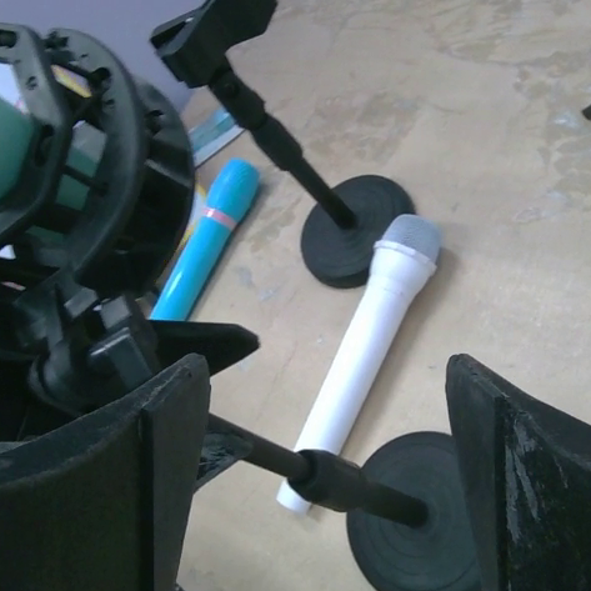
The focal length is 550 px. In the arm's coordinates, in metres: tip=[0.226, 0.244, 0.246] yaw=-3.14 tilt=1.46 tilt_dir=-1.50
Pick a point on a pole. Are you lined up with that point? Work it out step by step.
Pole: pixel (325, 477)
Where the gripper would land if it went straight down: (537, 509)
Gap right in the image ≈ -0.068 m
Gap up in the image ≈ 0.001 m
Image right, in the arm's axes = (cos(yaw), sin(yaw)) = (cos(-3.14), sin(-3.14)) = (-1.000, -0.002)
Image up, in the arm's axes = (-sin(yaw), cos(yaw)) = (0.002, -1.000)
Move = gap right × image right + gap up × image up = -0.068 × (-1.000, -0.002) + 0.001 × (0.002, -1.000) = (0.068, -0.001) m
New position = tip + move = (0.226, 0.244) + (0.068, -0.001) = (0.294, 0.243) m
Distance to move = √(0.068² + (-0.001)²) = 0.068 m
Lined up (within 0.02 m)? 0.068 ≥ 0.02, so no
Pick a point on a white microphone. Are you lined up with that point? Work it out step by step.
White microphone: pixel (362, 350)
Where the gripper would land if it went straight down: (537, 509)
Gap right in the image ≈ -0.095 m
Gap up in the image ≈ 0.115 m
Image right, in the arm's axes = (cos(yaw), sin(yaw)) = (cos(-3.14), sin(-3.14)) = (-1.000, -0.002)
Image up, in the arm's axes = (-sin(yaw), cos(yaw)) = (0.002, -1.000)
Move = gap right × image right + gap up × image up = -0.095 × (-1.000, -0.002) + 0.115 × (0.002, -1.000) = (0.095, -0.115) m
New position = tip + move = (0.226, 0.244) + (0.095, -0.115) = (0.321, 0.129) m
Distance to move = √(0.095² + (-0.115)²) = 0.149 m
Lined up (within 0.02 m)? 0.149 ≥ 0.02, so no
